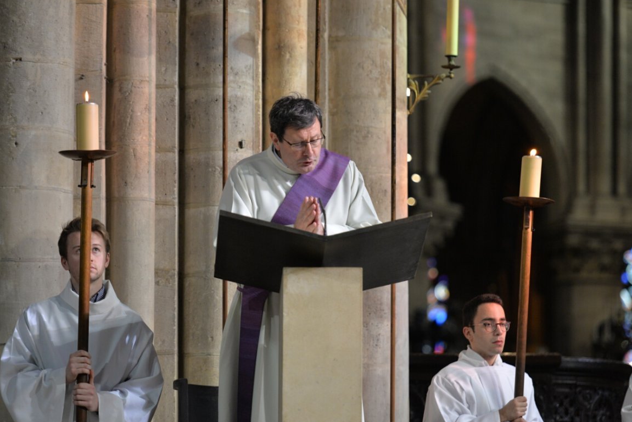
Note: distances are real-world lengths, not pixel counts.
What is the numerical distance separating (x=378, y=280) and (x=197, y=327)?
14.4ft

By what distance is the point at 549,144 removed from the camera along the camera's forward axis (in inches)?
1324

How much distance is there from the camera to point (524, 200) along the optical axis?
8.70m

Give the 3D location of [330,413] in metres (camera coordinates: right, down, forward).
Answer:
(0.04, 0.63, 7.18)

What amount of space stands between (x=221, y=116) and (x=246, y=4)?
0.68 meters

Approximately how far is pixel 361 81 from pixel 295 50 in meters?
1.60

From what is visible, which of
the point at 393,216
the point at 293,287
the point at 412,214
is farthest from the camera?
the point at 412,214

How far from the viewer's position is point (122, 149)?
11279 mm

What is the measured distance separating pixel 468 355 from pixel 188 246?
2.04 meters

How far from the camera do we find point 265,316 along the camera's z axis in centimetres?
846

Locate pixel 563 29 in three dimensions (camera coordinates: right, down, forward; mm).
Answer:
(3601, -2639, 33755)

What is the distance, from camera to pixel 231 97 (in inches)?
489

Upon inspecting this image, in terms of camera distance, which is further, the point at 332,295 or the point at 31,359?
the point at 31,359

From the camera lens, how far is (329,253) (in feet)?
23.8

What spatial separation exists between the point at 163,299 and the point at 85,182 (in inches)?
163

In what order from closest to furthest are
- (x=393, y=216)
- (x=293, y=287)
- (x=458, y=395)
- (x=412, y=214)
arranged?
(x=293, y=287), (x=458, y=395), (x=393, y=216), (x=412, y=214)

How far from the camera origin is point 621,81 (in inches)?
1314

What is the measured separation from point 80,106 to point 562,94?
2619 cm

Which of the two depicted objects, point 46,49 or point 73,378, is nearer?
point 73,378

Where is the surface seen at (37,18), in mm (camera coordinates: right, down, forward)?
(-1167, -805, 9708)

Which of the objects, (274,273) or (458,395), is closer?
(274,273)

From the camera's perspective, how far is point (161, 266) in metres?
12.1

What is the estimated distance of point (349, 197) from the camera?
8.93m
